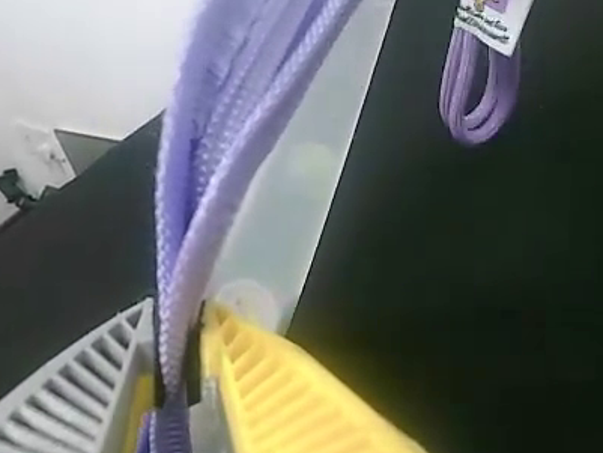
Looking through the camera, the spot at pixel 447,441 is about 10.7 inches away.
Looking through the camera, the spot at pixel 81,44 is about 40.7 inches away.
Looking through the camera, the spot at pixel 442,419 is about 11.0 inches away.
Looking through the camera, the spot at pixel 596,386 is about 10.8 inches away.
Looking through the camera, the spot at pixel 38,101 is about 46.9 inches away.
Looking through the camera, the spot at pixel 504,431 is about 10.6 inches away.
